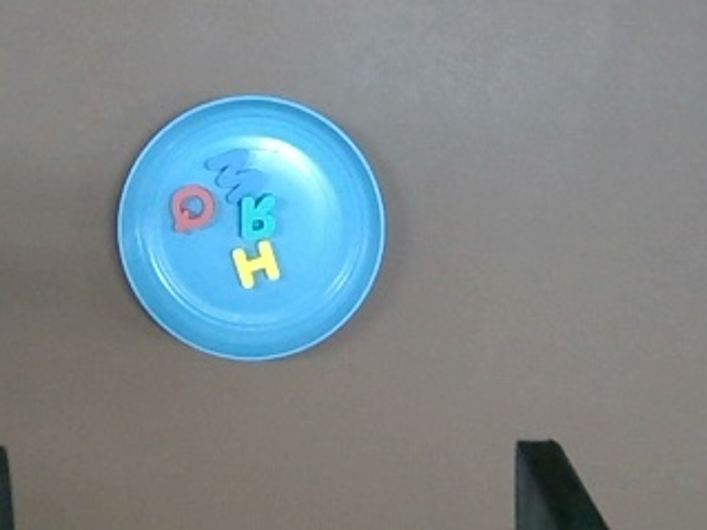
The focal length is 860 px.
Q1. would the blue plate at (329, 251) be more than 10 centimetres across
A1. yep

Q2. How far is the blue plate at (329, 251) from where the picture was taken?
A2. It's 65.7 centimetres away.

